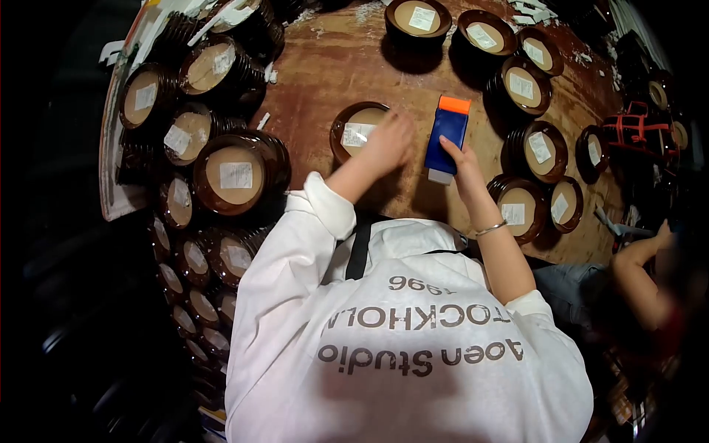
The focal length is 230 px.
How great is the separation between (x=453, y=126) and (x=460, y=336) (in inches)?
12.86

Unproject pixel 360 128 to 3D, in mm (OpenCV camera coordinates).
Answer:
(-12, -195, 436)

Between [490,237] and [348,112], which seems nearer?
[490,237]

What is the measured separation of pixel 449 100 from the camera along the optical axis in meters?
0.346

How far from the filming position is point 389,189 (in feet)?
1.847

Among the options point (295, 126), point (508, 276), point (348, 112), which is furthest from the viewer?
point (295, 126)

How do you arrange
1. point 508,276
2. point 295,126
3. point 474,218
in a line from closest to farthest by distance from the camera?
1. point 508,276
2. point 474,218
3. point 295,126

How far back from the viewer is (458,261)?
1.038 ft

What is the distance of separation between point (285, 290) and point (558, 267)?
2.626 feet

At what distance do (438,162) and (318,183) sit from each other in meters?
0.207

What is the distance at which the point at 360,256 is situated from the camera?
0.416 m

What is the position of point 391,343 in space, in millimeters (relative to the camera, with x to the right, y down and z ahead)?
(24, 111, 187)

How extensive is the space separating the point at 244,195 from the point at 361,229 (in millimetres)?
254

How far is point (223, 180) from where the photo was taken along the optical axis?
0.367m

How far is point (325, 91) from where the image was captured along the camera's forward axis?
1.673 ft

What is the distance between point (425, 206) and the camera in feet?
1.844

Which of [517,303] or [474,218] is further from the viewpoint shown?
[474,218]

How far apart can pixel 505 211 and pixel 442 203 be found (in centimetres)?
16.5

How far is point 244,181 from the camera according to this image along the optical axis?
38.1cm

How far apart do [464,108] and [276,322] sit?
0.427m

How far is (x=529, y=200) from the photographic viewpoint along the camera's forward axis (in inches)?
16.98

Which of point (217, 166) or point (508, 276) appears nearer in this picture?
point (508, 276)

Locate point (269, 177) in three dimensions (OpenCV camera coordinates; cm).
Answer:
(-17.5, -8.5, 38.0)
